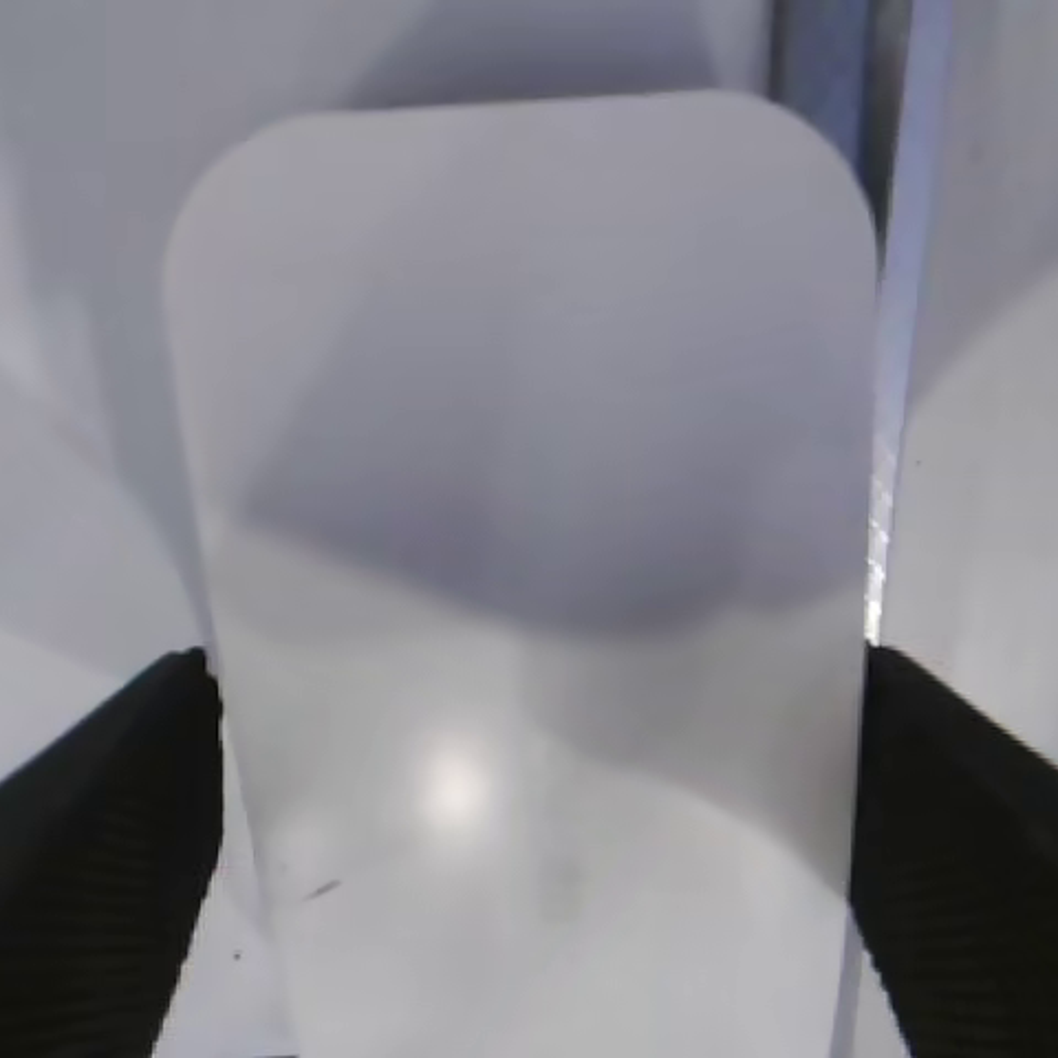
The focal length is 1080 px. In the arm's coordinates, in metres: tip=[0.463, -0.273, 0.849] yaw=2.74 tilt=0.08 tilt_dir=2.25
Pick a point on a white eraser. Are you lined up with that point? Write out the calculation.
White eraser: pixel (530, 554)
Going straight down, the gripper lands at: (523, 715)
Offset right in the picture: about -0.001 m
Offset up in the picture: about 0.028 m
Picture right, in the arm's axes = (cos(yaw), sin(yaw)) = (cos(2.74), sin(2.74)) = (-0.920, 0.391)
Picture up, in the arm's axes = (-sin(yaw), cos(yaw)) = (-0.391, -0.920)
Move = offset right * picture right + offset up * picture up = -0.001 * (-0.920, 0.391) + 0.028 * (-0.391, -0.920) = (-0.010, -0.026) m
Goal = tip + move = (0.463, -0.273) + (-0.010, -0.026) = (0.453, -0.299) m
Distance to move = sqrt((-0.010)^2 + (-0.026)^2) = 0.028 m
Lined up (within 0.02 m)? 0.028 >= 0.02, so no
